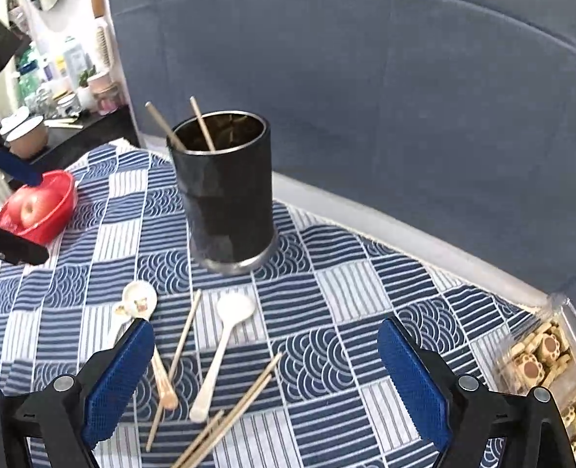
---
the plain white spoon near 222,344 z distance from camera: 283 mm
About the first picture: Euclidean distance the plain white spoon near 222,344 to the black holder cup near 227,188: 155 mm
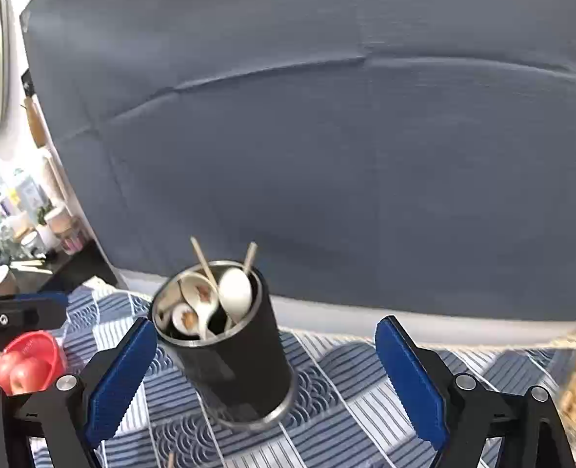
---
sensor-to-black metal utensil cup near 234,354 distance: 210 mm
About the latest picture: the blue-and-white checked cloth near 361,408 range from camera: 279 mm
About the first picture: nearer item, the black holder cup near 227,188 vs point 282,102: the black holder cup near 227,188
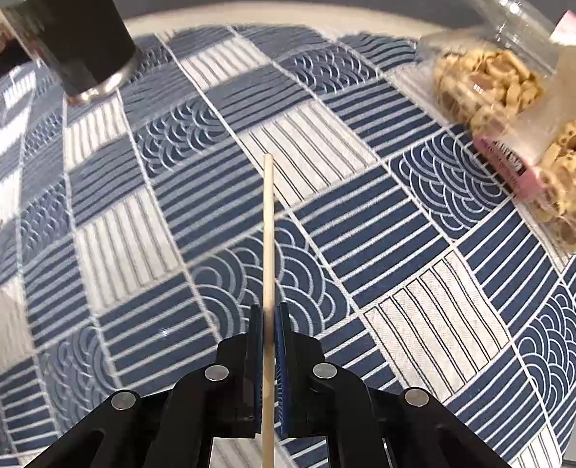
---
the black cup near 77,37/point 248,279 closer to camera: point 248,279
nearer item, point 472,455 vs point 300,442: point 472,455
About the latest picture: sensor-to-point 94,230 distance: 190 mm
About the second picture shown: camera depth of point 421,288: 333 mm
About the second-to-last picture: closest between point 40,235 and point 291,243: point 291,243
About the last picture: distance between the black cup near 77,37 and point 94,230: 206 mm
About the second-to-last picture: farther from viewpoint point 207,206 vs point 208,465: point 207,206
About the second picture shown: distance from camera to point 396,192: 278 mm
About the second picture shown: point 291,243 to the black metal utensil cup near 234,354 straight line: 178 mm
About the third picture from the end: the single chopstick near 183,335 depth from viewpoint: 289 mm
